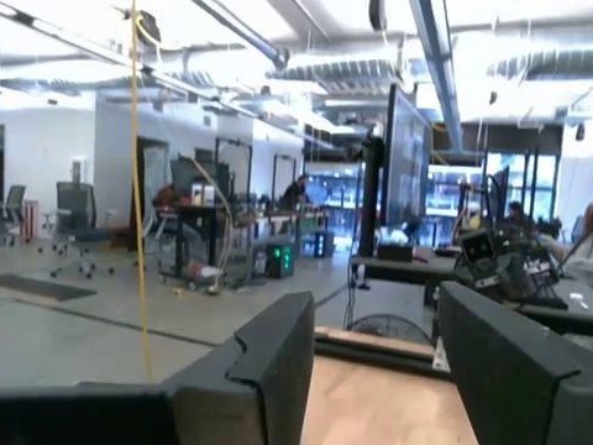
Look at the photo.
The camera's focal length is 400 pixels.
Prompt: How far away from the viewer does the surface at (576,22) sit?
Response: approximately 362.3 cm

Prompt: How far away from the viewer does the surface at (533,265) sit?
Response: approximately 55.1 cm

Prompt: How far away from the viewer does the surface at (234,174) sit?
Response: approximately 525.0 cm

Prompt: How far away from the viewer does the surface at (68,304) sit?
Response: approximately 385.2 cm

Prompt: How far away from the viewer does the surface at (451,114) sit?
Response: approximately 468.6 cm

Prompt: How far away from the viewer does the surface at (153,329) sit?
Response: approximately 333.3 cm

